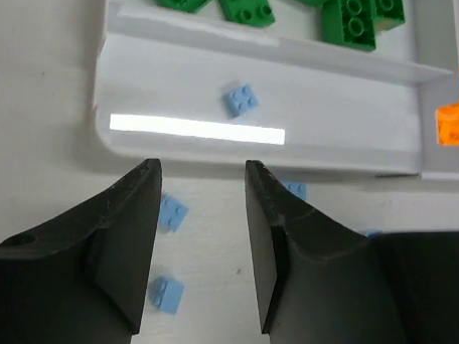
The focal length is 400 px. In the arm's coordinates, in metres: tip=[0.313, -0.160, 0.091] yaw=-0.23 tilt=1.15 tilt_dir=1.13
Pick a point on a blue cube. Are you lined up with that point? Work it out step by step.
Blue cube: pixel (173, 210)
Where the gripper would land if it went straight down: (153, 182)
Offset right in the picture ≈ 0.010 m
Offset up in the picture ≈ -0.016 m
Picture right, in the arm's axes = (cos(yaw), sin(yaw)) = (cos(-0.23), sin(-0.23)) = (0.974, -0.228)
Picture up, in the arm's axes = (-sin(yaw), cos(yaw)) = (0.228, 0.974)
Move = offset right × picture right + offset up × picture up = 0.010 × (0.974, -0.228) + (-0.016) × (0.228, 0.974) = (0.006, -0.018) m
New position = tip + move = (0.313, -0.160) + (0.006, -0.018) = (0.319, -0.178) m
Distance to move = √(0.006² + (-0.018)²) = 0.019 m
Lined up (within 0.02 m)? 0.019 < 0.02, so yes
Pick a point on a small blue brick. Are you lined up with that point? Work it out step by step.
Small blue brick: pixel (240, 100)
Where the gripper would land if it went straight down: (153, 182)
Offset right in the picture ≈ 0.050 m
Offset up in the picture ≈ 0.051 m
Picture right, in the arm's axes = (cos(yaw), sin(yaw)) = (cos(-0.23), sin(-0.23)) = (0.974, -0.228)
Picture up, in the arm's axes = (-sin(yaw), cos(yaw)) = (0.228, 0.974)
Move = offset right × picture right + offset up × picture up = 0.050 × (0.974, -0.228) + 0.051 × (0.228, 0.974) = (0.060, 0.038) m
New position = tip + move = (0.313, -0.160) + (0.060, 0.038) = (0.373, -0.122) m
Distance to move = √(0.060² + 0.038²) = 0.071 m
Lined up (within 0.02 m)? 0.071 ≥ 0.02, so no
